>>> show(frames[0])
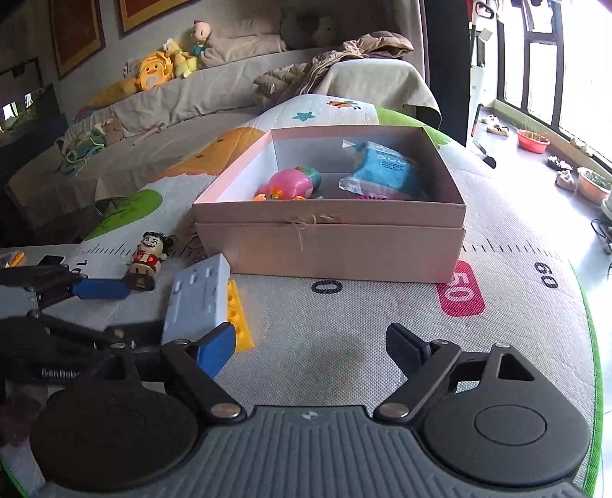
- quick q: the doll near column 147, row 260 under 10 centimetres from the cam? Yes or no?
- no
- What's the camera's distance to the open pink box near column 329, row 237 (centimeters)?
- ~19.4 centimetres
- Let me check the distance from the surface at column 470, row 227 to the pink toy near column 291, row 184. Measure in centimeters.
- ~18.9 centimetres
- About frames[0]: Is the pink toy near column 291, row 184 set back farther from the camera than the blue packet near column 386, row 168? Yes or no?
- yes
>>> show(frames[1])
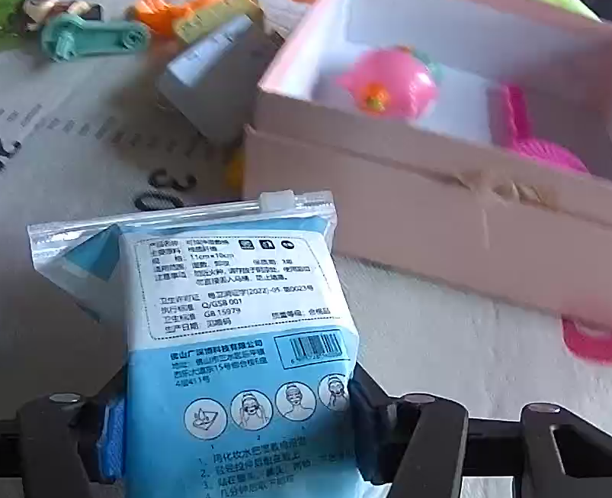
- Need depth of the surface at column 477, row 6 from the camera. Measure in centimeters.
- ~33.5 centimetres
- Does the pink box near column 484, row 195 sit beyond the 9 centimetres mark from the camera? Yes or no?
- yes
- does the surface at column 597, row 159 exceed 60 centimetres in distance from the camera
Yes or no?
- no
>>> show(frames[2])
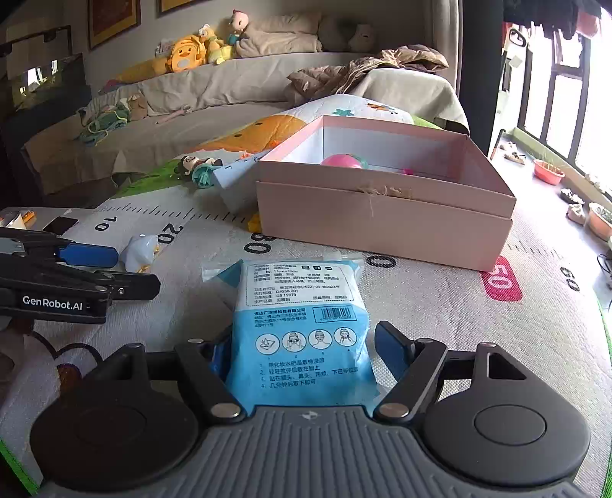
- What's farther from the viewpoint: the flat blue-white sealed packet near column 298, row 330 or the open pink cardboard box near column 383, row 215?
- the open pink cardboard box
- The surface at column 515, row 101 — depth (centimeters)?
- ~266.1 centimetres
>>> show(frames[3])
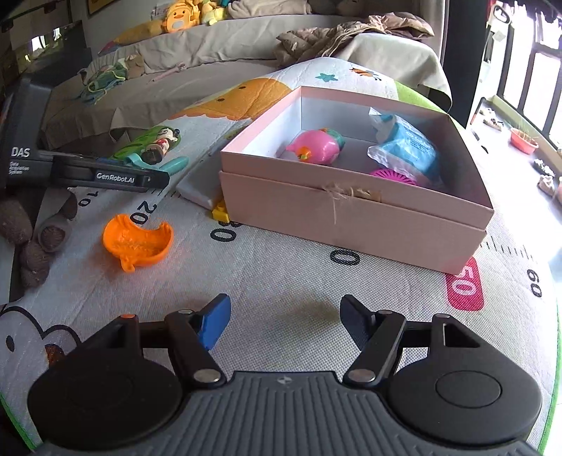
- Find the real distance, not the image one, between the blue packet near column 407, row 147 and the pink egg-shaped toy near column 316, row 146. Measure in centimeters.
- ~9.4 centimetres
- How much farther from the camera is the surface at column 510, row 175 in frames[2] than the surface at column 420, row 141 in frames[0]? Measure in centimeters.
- 154.8 centimetres
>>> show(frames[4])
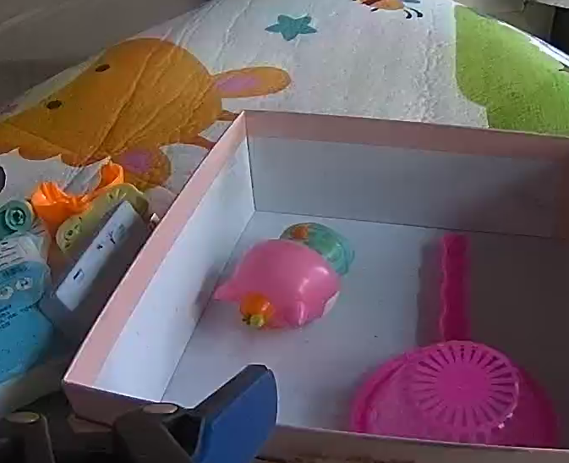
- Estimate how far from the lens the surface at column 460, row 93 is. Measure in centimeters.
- ~48.7 centimetres
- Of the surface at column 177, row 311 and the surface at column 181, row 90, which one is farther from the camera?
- the surface at column 181, row 90
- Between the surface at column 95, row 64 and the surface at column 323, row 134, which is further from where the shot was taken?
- the surface at column 95, row 64
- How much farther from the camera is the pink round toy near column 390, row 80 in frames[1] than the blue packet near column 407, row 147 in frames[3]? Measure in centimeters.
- 8.1 centimetres
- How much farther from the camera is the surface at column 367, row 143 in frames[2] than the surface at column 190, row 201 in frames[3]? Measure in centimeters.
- 10.2 centimetres
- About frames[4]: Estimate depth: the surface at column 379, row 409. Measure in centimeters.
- ~24.5 centimetres
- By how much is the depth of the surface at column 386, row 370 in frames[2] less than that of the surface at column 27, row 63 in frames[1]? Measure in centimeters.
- 18.5 centimetres
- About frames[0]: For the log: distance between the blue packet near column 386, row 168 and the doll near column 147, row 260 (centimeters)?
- ~23.7 centimetres
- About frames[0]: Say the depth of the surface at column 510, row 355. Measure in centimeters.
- ~7.0 centimetres
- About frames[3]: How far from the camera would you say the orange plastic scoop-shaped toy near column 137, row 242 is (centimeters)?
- ~19.8 centimetres
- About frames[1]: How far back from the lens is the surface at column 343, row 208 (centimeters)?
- ~22.3 centimetres
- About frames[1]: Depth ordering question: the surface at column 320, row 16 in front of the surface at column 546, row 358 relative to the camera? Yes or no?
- no
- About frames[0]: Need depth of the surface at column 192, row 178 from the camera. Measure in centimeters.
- ~42.3 centimetres
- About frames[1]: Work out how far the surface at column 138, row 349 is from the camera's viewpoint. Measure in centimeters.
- ~10.9 centimetres
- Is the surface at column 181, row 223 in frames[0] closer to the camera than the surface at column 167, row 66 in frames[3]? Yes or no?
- yes
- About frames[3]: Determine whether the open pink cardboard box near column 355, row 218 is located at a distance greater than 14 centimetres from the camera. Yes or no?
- yes
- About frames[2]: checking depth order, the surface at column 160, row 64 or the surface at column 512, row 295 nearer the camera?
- the surface at column 512, row 295
